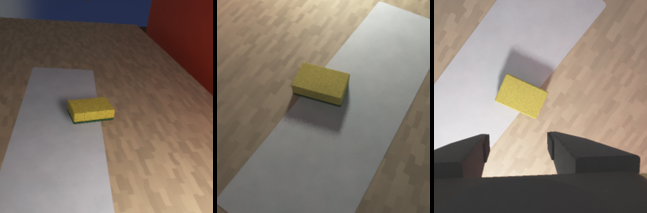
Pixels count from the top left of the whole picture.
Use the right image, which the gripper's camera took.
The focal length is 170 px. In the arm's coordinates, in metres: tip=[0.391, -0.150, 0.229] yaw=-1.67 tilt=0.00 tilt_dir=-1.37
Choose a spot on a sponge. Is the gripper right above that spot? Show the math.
Sponge: at (521, 96)
Spot straight below the gripper: (516, 94)
Gap right in the image ≈ 0.012 m
Gap up in the image ≈ -0.005 m
Image right, in the arm's axes = (cos(yaw), sin(yaw)) = (cos(-1.67), sin(-1.67)) = (-0.099, -0.995)
Image up, in the arm's axes = (-sin(yaw), cos(yaw)) = (0.995, -0.099)
Move = gap right × image right + gap up × image up = 0.012 × (-0.099, -0.995) + (-0.005) × (0.995, -0.099) = (-0.006, -0.011) m
Target = tip + move = (0.391, -0.150) + (-0.006, -0.011) = (0.385, -0.161) m
Length of the move = √((-0.006)² + (-0.011)²) = 0.013 m
Lined up (within 0.02 m)? 0.013 < 0.02, so yes
